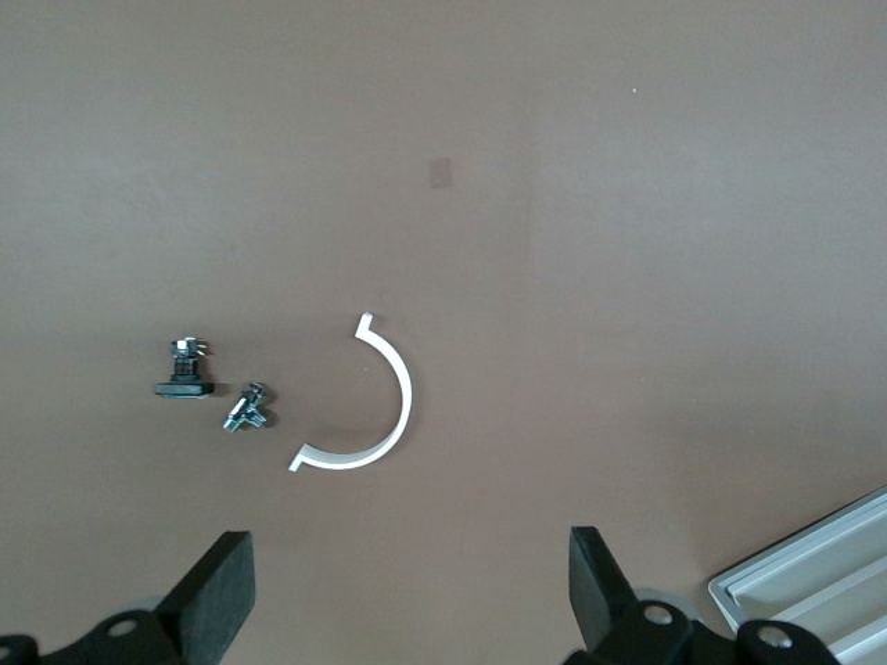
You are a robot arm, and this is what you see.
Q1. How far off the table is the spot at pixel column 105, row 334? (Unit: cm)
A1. 0.0 cm

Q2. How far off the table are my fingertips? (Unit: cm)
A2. 42.5 cm

